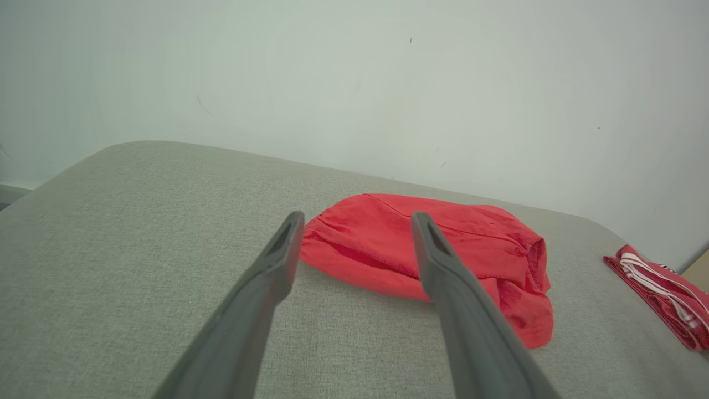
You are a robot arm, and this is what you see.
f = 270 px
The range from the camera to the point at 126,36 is 49.1 cm.
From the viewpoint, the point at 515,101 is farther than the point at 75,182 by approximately 31.4 cm.
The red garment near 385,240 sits 26.3 cm from the camera.
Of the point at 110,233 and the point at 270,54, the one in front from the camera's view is the point at 110,233.
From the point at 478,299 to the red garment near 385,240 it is 19.7 cm.
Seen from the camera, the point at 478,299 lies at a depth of 6.7 cm.
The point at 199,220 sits 28.4 cm from the camera.
